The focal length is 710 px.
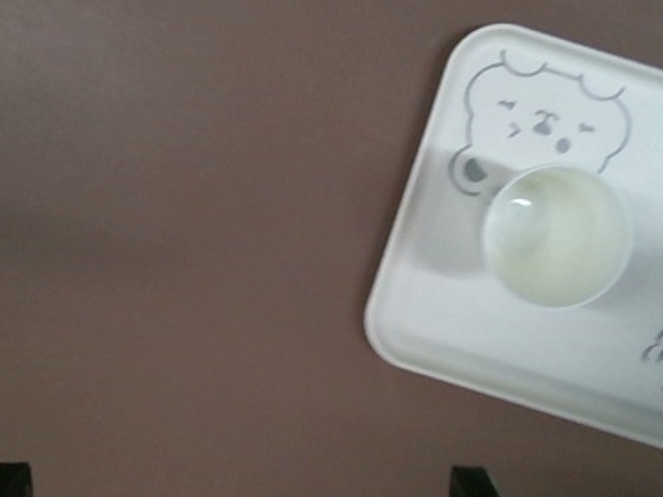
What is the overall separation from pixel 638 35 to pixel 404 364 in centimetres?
24.8

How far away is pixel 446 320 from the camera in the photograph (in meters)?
0.463

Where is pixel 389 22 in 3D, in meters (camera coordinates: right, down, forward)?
(0.036, -0.139, 0.438)

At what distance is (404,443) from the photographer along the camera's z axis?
47.9cm

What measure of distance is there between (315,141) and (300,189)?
31 mm

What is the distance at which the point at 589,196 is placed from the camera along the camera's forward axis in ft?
1.483

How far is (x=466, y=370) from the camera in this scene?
46.8 cm

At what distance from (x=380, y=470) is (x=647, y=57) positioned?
12.32 inches

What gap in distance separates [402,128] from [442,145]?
2.7cm

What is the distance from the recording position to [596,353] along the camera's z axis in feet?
1.533

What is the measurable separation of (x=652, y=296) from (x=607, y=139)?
0.343 feet

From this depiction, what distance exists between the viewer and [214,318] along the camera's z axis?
0.466 meters

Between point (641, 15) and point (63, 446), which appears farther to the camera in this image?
point (63, 446)

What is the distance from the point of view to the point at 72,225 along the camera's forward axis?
0.456m

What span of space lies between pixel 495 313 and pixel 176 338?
0.687ft

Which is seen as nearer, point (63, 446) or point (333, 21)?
point (333, 21)

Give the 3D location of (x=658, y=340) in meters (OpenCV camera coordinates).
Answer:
(0.208, 0.059, 0.466)

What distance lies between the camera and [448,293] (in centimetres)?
46.0

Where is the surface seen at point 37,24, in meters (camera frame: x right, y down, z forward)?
(-0.188, -0.143, 0.437)

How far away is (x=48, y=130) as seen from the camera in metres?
0.447
